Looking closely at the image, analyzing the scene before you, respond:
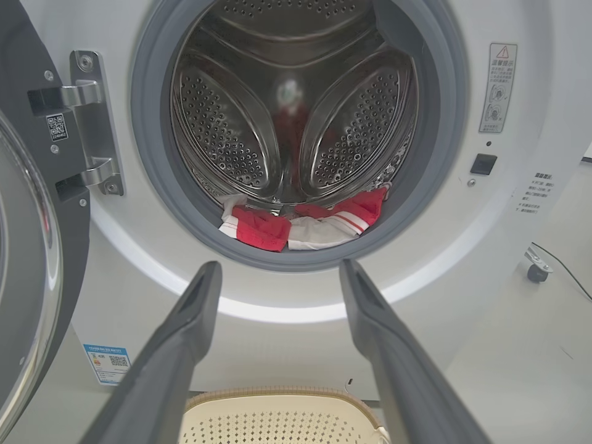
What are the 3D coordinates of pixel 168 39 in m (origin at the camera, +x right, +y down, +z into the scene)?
(-0.107, -0.153, 0.250)

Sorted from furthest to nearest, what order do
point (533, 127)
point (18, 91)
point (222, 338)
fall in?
point (222, 338) → point (533, 127) → point (18, 91)

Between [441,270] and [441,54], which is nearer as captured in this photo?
[441,54]

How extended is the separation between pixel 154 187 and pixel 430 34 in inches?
11.02

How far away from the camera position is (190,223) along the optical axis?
1.057 ft

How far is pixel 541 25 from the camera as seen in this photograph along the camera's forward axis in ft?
0.781

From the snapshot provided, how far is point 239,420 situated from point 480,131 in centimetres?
45.1

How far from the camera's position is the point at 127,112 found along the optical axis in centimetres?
26.5

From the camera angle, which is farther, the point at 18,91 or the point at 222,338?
the point at 222,338

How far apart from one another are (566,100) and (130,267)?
1.470ft

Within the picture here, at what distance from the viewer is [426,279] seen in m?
0.359

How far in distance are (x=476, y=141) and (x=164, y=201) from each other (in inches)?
12.11

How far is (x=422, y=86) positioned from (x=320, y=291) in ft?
0.802

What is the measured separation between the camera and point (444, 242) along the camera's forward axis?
338 millimetres

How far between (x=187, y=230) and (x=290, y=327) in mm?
195

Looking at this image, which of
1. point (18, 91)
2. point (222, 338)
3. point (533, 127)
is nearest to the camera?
point (18, 91)

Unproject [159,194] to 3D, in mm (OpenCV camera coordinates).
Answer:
(-140, -28, 303)

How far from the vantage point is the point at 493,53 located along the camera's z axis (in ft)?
0.823

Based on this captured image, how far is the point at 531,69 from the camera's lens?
0.839ft

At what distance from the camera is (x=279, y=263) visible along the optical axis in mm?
358

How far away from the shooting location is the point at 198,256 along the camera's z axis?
0.345 m

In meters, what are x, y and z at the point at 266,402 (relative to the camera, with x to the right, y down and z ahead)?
(-0.039, 0.240, 0.385)
